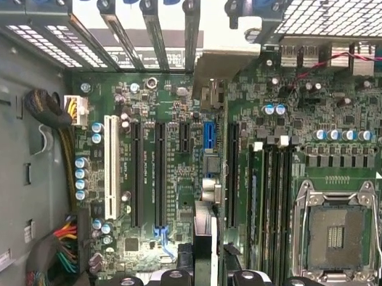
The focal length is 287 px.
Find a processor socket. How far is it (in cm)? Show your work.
Position in the image: (335, 236)
Edge pixels: (293, 229), (378, 231)
Size in the image = √((378 − 293)² + (231 − 229)²) = 85 px
True size ≈ 7.8 cm
Depth = focal length × true size ÷ size in the image = 287 × 7.8 ÷ 85 = 26.3 cm
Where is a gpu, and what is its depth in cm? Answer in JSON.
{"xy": [204, 241], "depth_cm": 13.1}
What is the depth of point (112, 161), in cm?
23.7
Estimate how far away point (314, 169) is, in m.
0.251
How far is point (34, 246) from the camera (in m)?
0.191
